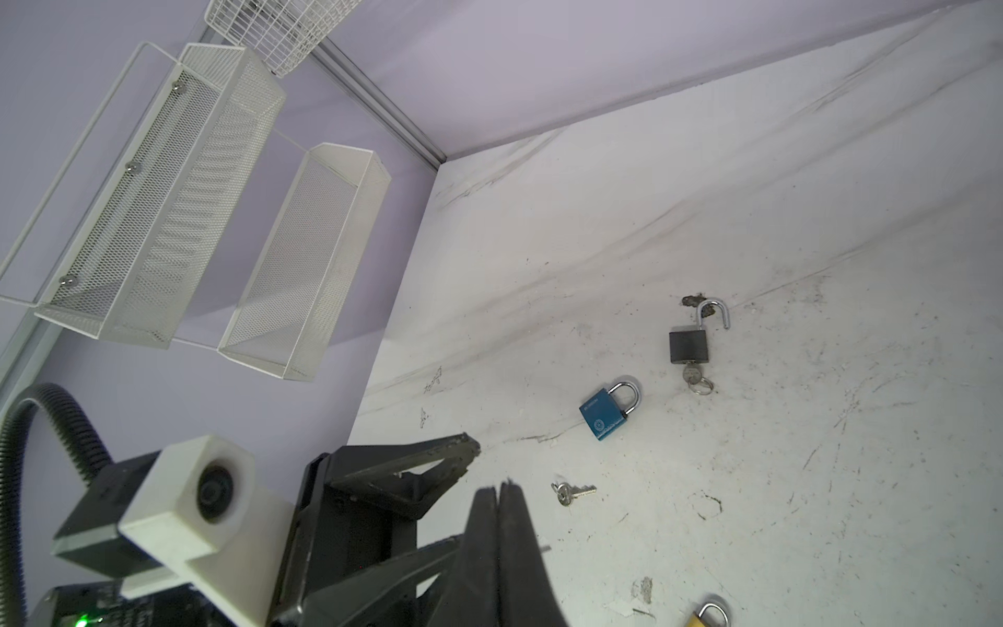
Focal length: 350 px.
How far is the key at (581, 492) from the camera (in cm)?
36.8
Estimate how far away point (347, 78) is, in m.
0.63
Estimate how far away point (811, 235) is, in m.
0.32
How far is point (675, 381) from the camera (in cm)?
34.3
